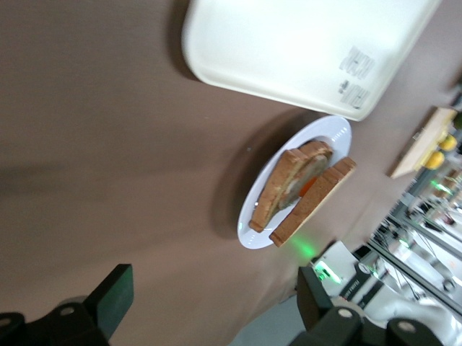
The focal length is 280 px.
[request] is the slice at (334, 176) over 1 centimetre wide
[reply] Yes
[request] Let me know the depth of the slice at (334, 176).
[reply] 30.8 centimetres
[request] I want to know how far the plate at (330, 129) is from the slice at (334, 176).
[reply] 8.0 centimetres
